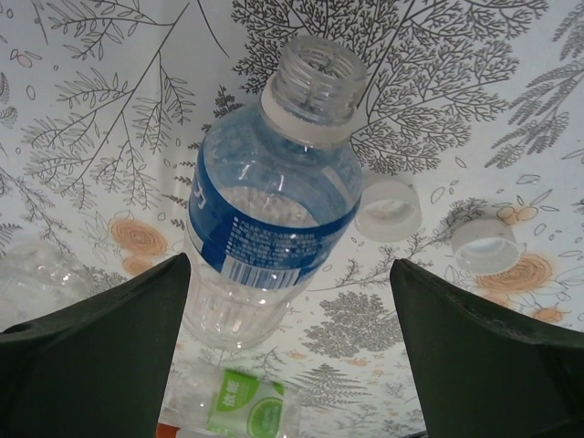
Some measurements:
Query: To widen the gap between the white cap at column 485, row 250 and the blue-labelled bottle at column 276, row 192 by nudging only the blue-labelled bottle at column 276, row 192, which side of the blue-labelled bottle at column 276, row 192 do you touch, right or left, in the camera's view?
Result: right
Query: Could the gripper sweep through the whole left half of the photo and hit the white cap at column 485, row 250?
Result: no
